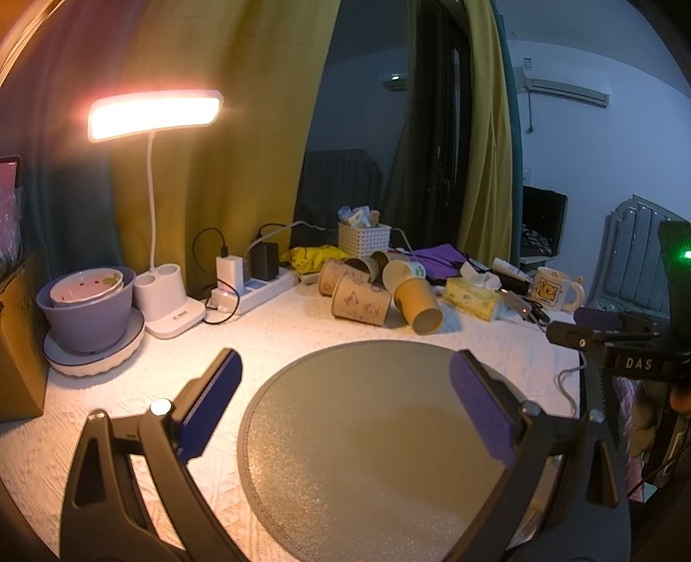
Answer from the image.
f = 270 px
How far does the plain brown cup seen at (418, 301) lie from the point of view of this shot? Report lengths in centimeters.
39.1 cm
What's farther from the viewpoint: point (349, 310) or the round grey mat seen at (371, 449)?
Point (349, 310)
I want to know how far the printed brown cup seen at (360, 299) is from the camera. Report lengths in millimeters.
396 mm
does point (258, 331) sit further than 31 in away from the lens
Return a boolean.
False
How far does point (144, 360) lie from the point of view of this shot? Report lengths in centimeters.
25.5 cm
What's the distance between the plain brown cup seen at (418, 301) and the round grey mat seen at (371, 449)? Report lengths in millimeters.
243 mm
